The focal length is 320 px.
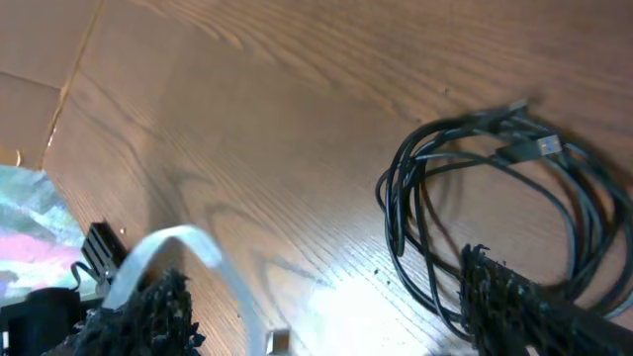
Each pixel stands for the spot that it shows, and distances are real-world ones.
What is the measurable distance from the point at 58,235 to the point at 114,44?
609 millimetres

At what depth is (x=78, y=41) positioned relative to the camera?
728 millimetres

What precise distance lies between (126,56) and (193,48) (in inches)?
8.42

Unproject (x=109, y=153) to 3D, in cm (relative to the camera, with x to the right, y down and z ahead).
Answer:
(-39.0, -4.3, 61.0)

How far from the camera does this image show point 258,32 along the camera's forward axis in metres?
0.432

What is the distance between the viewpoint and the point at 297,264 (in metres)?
0.356

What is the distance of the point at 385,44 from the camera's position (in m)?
0.331

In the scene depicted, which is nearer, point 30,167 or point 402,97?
point 402,97

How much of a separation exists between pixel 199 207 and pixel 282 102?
192 millimetres

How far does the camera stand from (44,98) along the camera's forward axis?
29.05 inches

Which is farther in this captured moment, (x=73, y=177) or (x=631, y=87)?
(x=73, y=177)

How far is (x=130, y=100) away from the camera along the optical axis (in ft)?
1.945

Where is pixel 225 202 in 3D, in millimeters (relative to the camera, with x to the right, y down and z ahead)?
(-117, 34, 427)

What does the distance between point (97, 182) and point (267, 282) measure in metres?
0.459

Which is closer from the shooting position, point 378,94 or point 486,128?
point 486,128

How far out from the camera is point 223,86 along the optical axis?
0.457 m

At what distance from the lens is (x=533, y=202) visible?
247 mm
